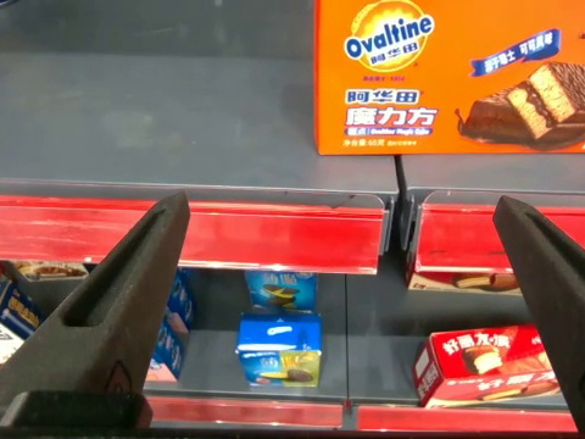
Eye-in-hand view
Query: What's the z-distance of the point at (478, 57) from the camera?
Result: around 18.3 cm
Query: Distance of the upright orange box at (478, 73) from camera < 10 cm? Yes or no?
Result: no
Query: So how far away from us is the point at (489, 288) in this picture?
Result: around 60.7 cm
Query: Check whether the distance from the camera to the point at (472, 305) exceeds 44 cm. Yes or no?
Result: yes
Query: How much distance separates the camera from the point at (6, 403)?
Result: around 6.3 cm
